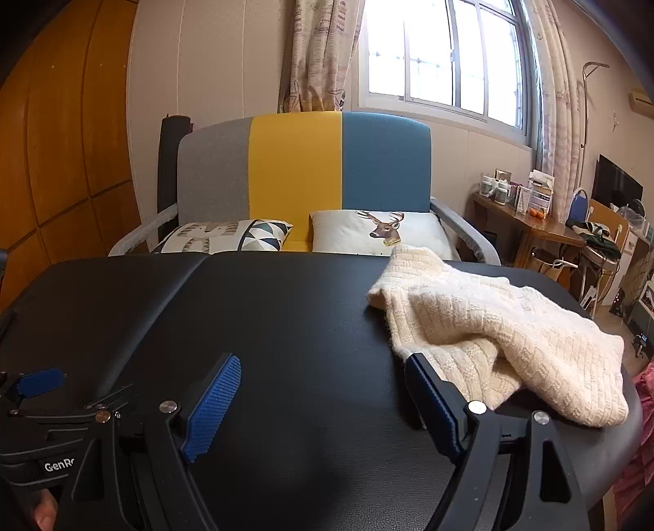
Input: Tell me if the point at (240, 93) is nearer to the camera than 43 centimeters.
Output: Nope.
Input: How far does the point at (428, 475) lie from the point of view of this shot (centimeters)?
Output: Approximately 16.3 centimeters.
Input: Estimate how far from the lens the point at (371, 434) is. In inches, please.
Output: Approximately 8.1 inches.
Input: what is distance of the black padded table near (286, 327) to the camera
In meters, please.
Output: Approximately 0.336 meters.
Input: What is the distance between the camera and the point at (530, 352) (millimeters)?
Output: Approximately 206 millimeters.
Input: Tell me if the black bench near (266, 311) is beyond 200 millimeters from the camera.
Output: Yep.
